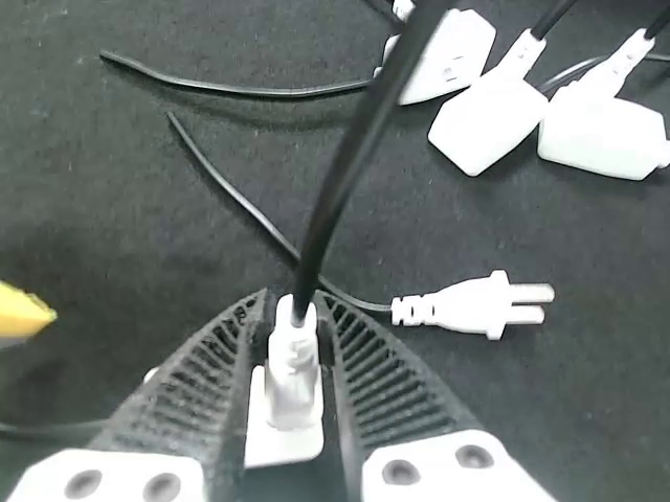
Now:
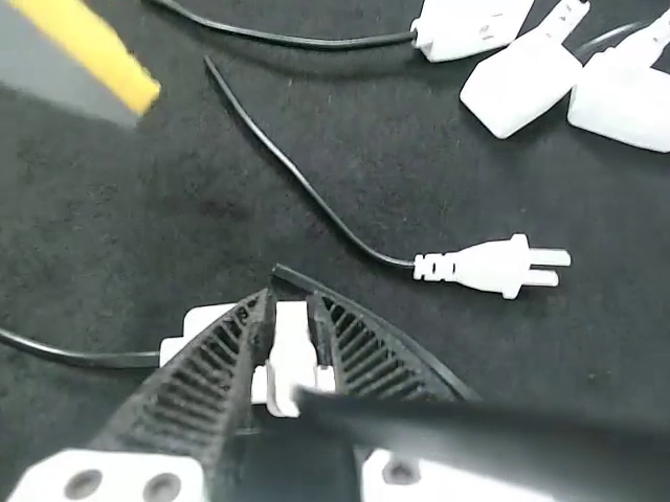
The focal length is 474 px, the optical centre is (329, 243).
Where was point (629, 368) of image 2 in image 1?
[629, 407]
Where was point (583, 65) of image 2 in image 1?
[549, 99]
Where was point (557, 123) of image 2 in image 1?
[528, 158]
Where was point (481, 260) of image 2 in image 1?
[461, 300]
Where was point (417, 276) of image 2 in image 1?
[395, 321]
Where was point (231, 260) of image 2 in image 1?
[198, 317]
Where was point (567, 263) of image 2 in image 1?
[552, 298]
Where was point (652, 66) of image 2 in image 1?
[616, 96]
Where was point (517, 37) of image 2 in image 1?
[480, 76]
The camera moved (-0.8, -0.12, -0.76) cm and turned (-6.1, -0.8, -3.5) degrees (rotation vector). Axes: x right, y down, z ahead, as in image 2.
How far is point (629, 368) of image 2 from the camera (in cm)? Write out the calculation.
Same point in image 1: (629, 407)
Lens distortion: small
Without the rotation = (629, 407) rotated by (6.1, 0.8, 3.5) degrees = (620, 371)
Disparity in x = 620 - 629 = -9 px, too small to triangulate
Estimated depth: about 17.5 cm
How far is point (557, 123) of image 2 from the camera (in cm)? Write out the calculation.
Same point in image 1: (528, 158)
Lens distortion: small
Without the rotation = (528, 158) rotated by (6.1, 0.8, 3.5) degrees = (547, 117)
Disparity in x = 547 - 557 = -10 px
Pixels from centre = 547 - 329 = 218 px
Depth = (focal length * move right - pixels from centre * move ahead) / disparity = (474 * (-0.8) - 218 * (-0.76)) / (-10) = (-379.2 - (-165.68)) / (-10) = -213.52 / (-10) = 21.4 cm
